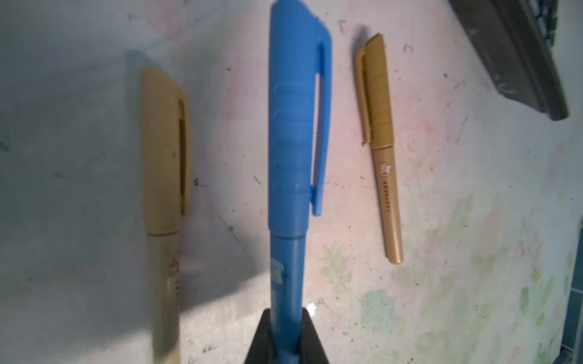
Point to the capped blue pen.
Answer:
(287,267)

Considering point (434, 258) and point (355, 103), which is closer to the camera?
point (355, 103)

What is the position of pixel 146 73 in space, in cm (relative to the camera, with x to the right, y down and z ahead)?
(-5.4, -4.6, 8.1)

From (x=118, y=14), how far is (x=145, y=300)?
0.360ft

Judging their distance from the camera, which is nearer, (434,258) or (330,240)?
(330,240)

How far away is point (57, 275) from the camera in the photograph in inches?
3.14

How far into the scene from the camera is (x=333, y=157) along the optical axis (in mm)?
124

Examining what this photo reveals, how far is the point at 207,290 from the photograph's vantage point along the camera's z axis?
103 millimetres

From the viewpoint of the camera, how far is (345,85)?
12.2cm

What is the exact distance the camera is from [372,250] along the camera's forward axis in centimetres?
14.8

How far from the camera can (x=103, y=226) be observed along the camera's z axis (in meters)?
0.084

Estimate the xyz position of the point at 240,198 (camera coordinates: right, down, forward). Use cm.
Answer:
(-2.2, 0.0, 10.5)

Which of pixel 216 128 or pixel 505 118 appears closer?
pixel 216 128

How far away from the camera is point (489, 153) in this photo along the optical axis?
19.7 centimetres

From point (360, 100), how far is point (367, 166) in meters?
0.039

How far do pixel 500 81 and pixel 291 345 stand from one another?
252 millimetres

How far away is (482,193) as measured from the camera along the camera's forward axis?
0.200 meters

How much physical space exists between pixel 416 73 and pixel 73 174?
200 millimetres
